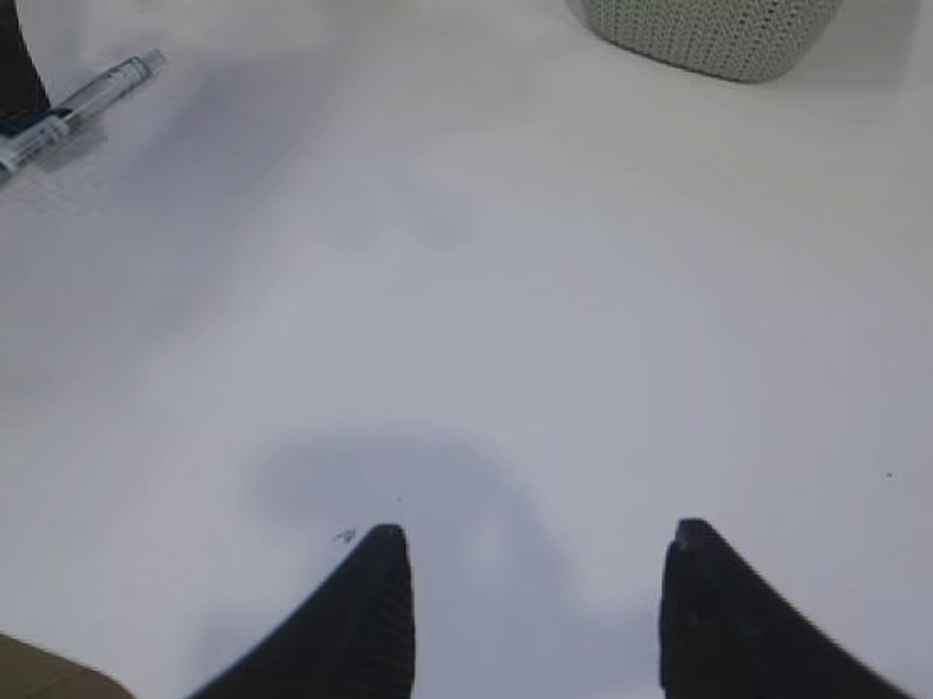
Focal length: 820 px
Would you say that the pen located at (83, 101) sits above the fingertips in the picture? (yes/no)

yes

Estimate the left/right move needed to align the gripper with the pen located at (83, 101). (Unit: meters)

0.209 meters to the left

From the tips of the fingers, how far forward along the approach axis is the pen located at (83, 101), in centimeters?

32.3 centimeters

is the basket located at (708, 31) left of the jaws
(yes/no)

no

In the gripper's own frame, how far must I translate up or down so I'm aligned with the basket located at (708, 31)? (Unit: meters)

0.056 meters up

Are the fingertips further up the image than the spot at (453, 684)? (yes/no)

yes

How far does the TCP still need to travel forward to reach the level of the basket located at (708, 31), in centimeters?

35.0 centimeters

